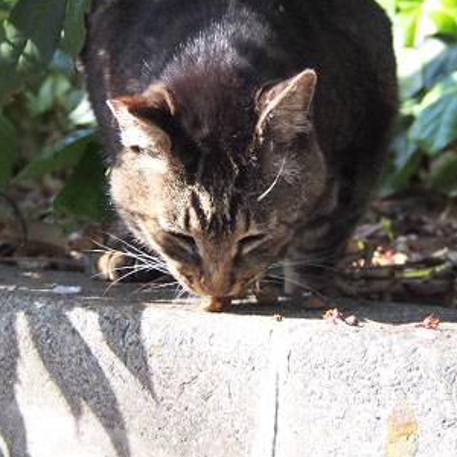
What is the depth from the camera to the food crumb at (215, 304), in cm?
230.1
